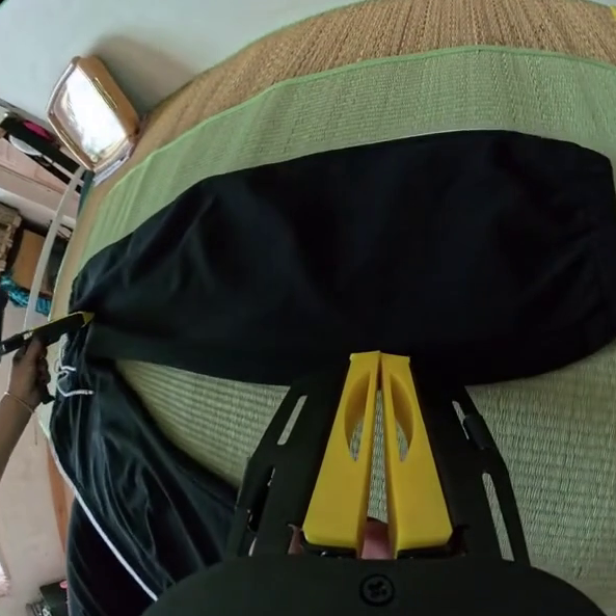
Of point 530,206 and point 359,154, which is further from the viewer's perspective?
point 359,154

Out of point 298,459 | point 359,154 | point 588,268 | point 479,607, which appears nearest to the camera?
point 479,607

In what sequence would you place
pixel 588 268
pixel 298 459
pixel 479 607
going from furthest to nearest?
pixel 588 268 > pixel 298 459 > pixel 479 607

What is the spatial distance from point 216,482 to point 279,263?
0.175 metres

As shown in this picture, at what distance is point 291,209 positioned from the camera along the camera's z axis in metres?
0.221

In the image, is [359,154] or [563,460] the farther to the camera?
[359,154]

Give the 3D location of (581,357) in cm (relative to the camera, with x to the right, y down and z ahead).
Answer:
(13.5, 1.9, 10.0)

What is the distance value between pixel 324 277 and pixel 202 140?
33.6cm

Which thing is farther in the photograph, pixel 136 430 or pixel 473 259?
pixel 136 430

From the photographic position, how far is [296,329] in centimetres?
19.4

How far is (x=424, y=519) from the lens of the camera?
50 millimetres

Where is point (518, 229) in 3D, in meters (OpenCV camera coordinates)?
(0.113, -0.050, 0.132)

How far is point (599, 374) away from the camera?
9.3 cm

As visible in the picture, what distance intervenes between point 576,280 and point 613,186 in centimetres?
7.8

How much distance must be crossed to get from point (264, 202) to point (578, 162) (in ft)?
0.753

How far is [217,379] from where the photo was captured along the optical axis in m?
0.231

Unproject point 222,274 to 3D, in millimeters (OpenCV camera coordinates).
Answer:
(-72, -29, 245)

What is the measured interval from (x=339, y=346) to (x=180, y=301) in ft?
0.575

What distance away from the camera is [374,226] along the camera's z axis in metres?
0.183

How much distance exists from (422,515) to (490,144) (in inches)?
8.31

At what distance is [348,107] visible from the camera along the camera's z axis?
0.805ft

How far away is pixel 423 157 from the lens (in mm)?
183

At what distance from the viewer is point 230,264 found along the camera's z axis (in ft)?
0.798
